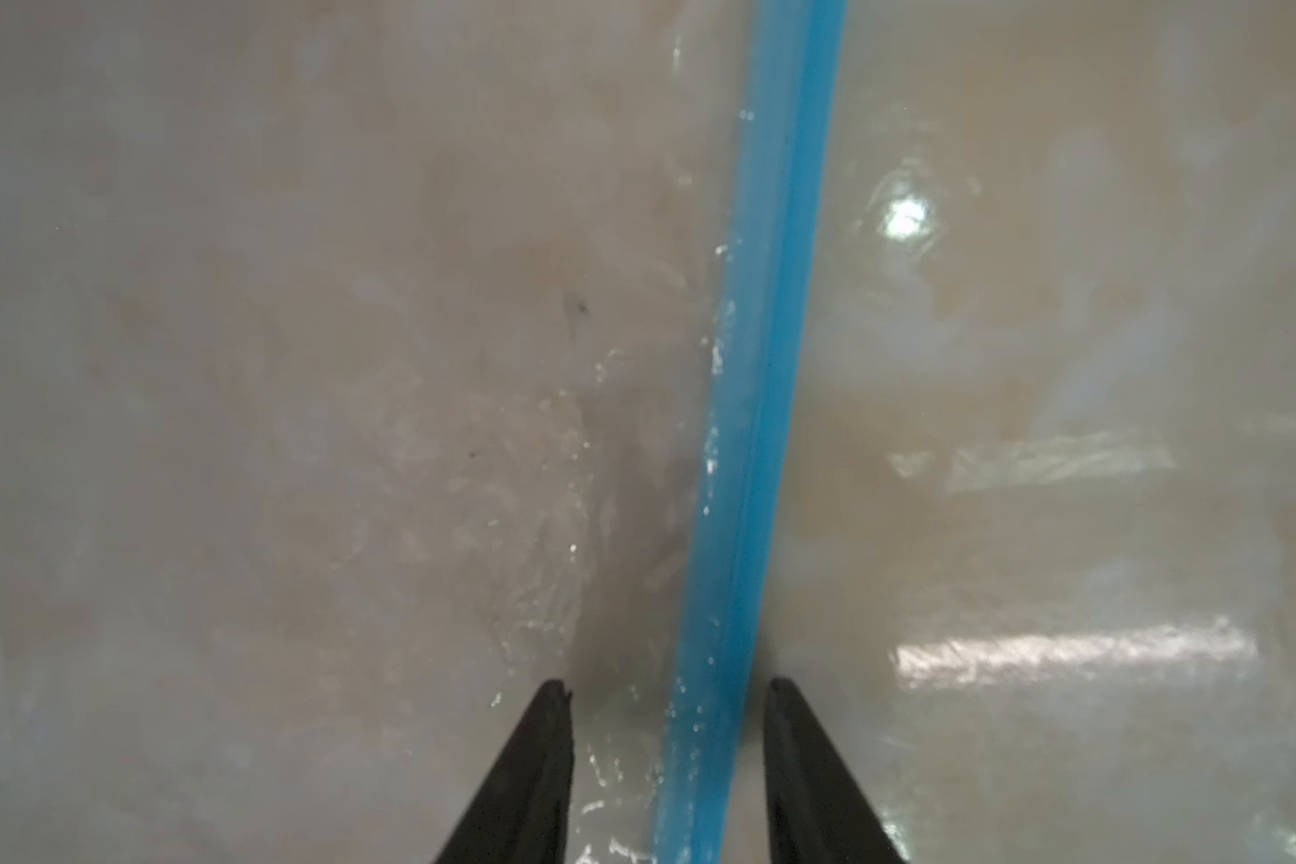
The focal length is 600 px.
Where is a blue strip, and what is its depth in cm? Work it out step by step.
Location: (776, 151)
Edges: (712, 384), (792, 395)
Size in pixels = √((792 - 712)² + (395 - 384)²) = 81 px
Actual size ≈ 1.1 cm
Distance from the camera = focal length × actual size / size in pixels = 600 × 1.1 / 81 = 8.1 cm
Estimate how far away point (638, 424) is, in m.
0.09
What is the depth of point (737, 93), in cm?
7.9
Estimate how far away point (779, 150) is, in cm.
7.9
